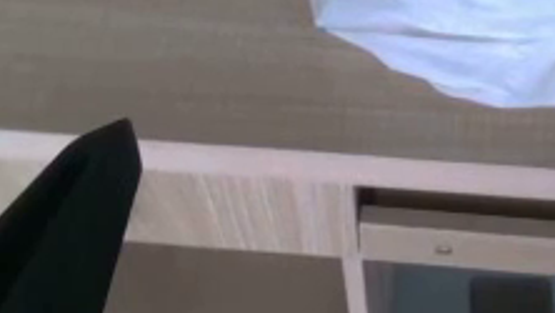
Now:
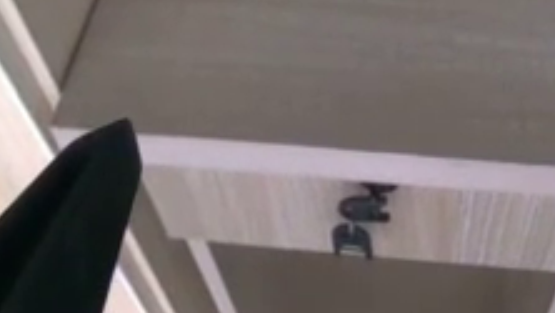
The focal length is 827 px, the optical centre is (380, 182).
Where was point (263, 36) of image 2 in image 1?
out of view
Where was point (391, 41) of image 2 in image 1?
[115, 28]
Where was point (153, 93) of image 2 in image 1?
out of view
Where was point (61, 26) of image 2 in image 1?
out of view
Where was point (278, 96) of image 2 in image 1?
out of view
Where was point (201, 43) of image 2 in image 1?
out of view
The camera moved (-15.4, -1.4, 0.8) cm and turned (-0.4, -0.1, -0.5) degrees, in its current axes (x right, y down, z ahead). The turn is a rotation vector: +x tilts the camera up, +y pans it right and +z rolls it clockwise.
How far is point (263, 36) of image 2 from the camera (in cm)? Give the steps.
In image 1: out of view, so can't triangulate
Estimated depth ~ 45.8 cm
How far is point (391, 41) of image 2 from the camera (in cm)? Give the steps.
In image 1: (115, 28)
Lens distortion: small
Corrected for the turn = (115, 28) rotated by (0.4, 0.1, 0.5) degrees = (118, 20)
Disparity in x = 118 - 391 = -273 px
Pixels from centre = 118 - 380 = -262 px
Depth = (focal length * move right - pixels from centre * move ahead) / disparity = (827 * (-15.4) - (-262) * 0.8) / (-273) = (-12735.8 - (-209.6)) / (-273) = -12526.2 / (-273) = 45.9 cm
